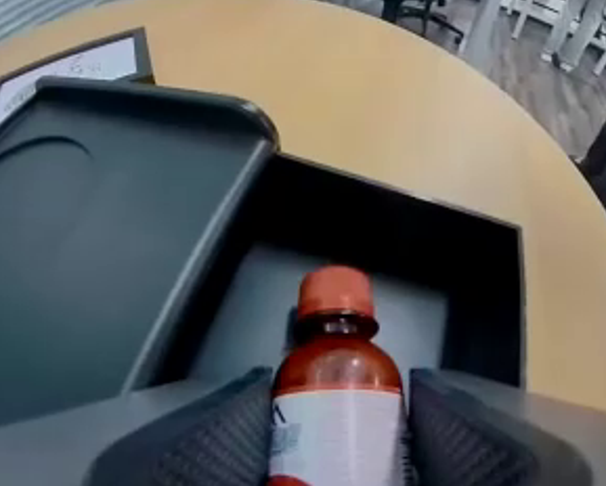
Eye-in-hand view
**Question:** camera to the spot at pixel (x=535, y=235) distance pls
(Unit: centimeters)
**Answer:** 17.5 centimeters.

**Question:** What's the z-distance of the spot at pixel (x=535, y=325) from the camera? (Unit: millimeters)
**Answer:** 143 millimeters.

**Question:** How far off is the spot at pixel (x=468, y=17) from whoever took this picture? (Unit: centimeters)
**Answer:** 223.3 centimeters.

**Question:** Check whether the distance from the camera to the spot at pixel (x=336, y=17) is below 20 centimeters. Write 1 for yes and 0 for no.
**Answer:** 0

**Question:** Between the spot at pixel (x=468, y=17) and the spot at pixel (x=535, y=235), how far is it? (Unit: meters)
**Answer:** 3.197 meters.

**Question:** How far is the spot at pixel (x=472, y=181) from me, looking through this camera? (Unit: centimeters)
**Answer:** 20.1 centimeters.

